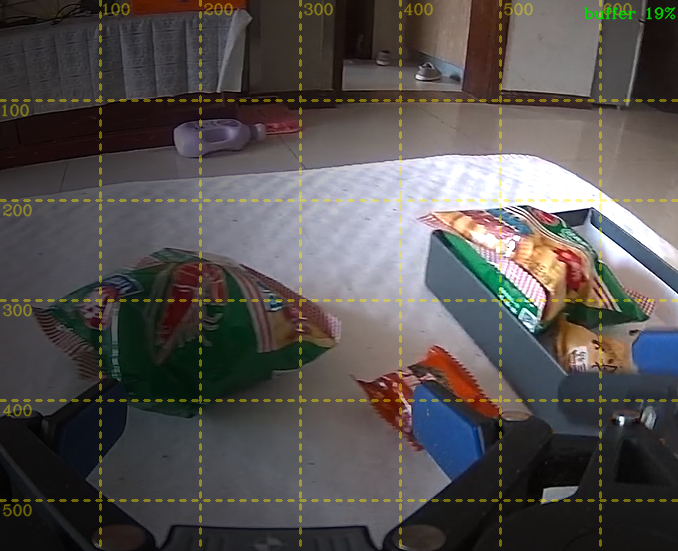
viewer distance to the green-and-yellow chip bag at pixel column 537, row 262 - 26.6 cm.
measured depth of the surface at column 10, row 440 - 8.0 cm.
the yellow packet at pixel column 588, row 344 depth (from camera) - 24.4 cm.
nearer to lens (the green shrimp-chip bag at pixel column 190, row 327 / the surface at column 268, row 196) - The green shrimp-chip bag at pixel column 190, row 327.
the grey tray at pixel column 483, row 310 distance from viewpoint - 29.9 cm.
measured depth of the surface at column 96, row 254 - 36.2 cm.
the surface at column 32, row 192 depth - 147.0 cm.
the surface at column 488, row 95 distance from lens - 277.5 cm.
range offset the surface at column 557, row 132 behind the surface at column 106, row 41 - 100.6 cm.
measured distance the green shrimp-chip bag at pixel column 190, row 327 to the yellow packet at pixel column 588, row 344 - 20.3 cm.
